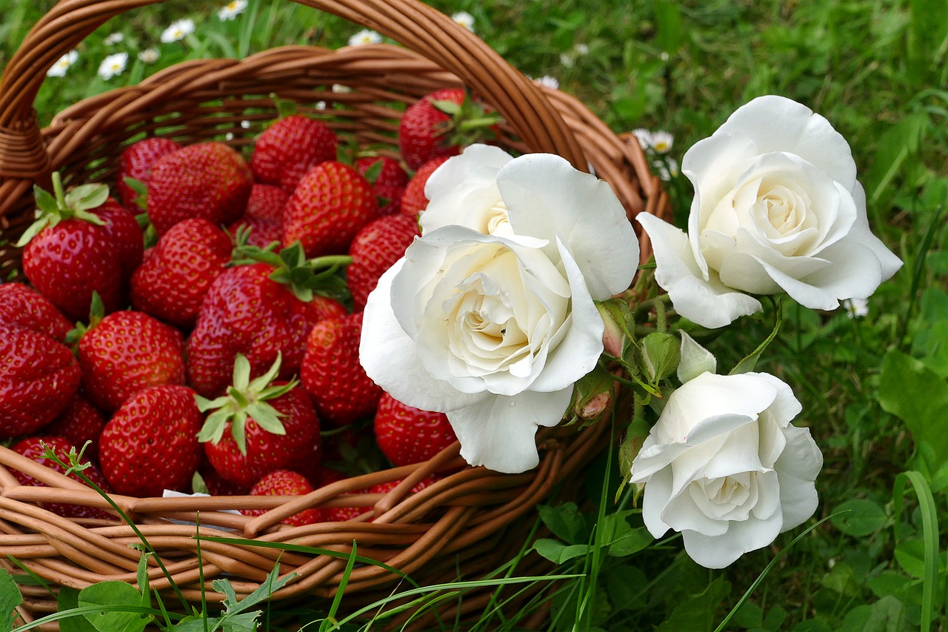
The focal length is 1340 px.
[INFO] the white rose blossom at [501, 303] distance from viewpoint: 31.1 centimetres.
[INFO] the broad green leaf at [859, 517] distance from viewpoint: 40.6 centimetres.
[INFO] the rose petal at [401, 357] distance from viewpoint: 31.7 centimetres.
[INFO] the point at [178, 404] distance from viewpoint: 38.5 centimetres.
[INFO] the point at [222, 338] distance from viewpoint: 40.2 centimetres.
